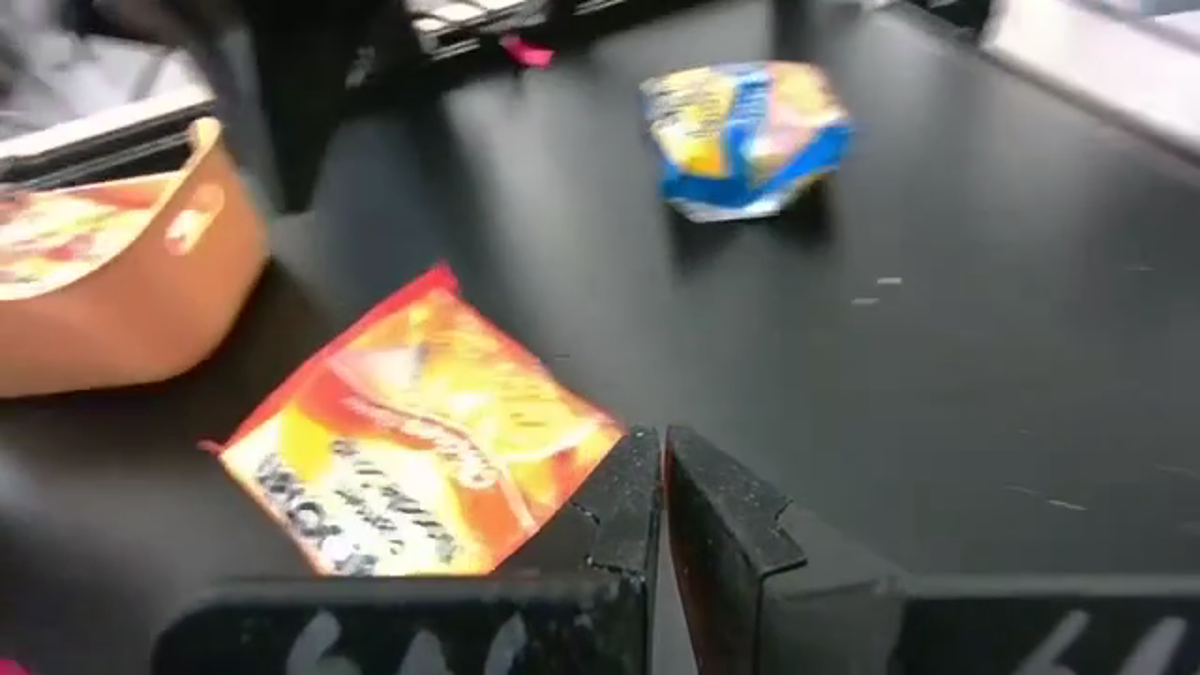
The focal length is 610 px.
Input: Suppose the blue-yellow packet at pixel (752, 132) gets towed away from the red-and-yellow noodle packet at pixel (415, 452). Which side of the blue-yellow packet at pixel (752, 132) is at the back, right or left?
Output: Left.
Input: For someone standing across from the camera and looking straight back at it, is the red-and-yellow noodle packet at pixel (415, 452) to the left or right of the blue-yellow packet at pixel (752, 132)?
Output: Right.
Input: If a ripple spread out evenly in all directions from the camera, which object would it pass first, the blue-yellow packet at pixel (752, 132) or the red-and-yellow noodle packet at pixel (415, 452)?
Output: The red-and-yellow noodle packet.
